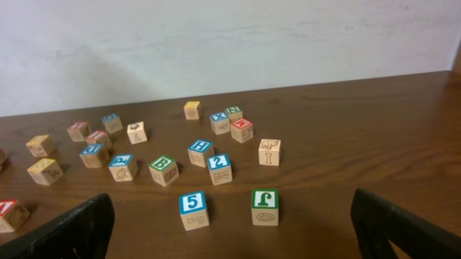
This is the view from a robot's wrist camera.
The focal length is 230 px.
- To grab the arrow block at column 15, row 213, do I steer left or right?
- left
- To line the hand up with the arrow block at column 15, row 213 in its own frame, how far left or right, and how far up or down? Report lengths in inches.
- left 11.1 inches; down 6.2 inches
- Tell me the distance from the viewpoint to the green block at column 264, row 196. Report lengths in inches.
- 10.7 inches
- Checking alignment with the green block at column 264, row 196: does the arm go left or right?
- right
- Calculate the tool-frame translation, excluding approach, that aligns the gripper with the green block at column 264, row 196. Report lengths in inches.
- right 1.6 inches; down 4.5 inches
